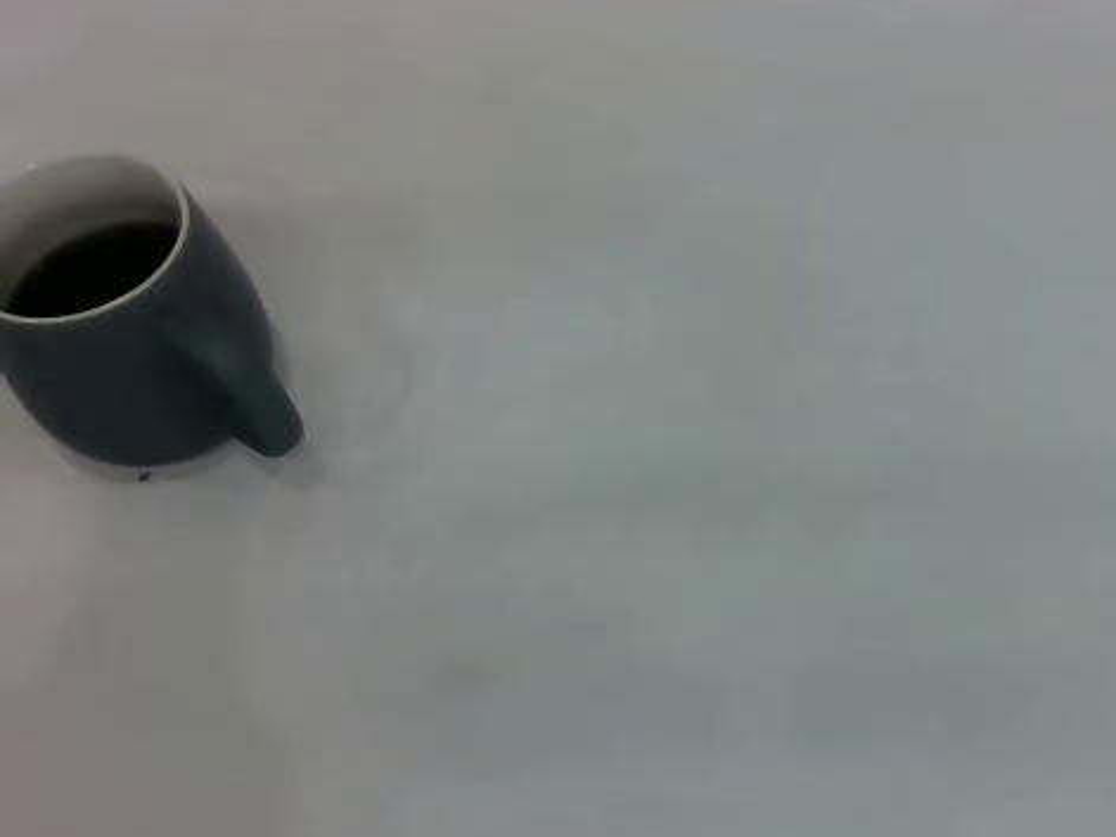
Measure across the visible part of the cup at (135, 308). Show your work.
Physical size: about 11.2 cm
Endpoints: (110, 158), (163, 464)
Apparent size = sqrt((163 - 110)^2 + (464 - 158)^2) = 311 px
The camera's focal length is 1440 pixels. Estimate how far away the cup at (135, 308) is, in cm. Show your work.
Depth = focal length * physical size / apparent size = 1440 * 11.2 / 311 = 51.9 cm
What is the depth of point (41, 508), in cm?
54.6
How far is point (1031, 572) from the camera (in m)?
0.54
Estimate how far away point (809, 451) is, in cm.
56.6
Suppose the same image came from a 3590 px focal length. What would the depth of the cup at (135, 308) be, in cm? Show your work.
Depth = focal length * physical size / apparent size = 3590 * 11.2 / 311 = 129.3 cm
